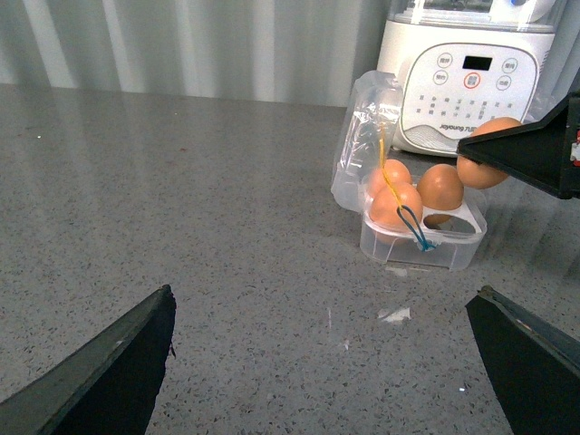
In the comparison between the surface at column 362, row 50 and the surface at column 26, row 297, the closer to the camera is the surface at column 26, row 297.
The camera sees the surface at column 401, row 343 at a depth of 23.7 cm.
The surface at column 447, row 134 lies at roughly 47.0 cm from the camera.
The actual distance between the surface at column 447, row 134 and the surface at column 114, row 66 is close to 66.0 cm.
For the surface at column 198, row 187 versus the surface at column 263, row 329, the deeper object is the surface at column 198, row 187.
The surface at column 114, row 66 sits 73.9 cm from the camera.
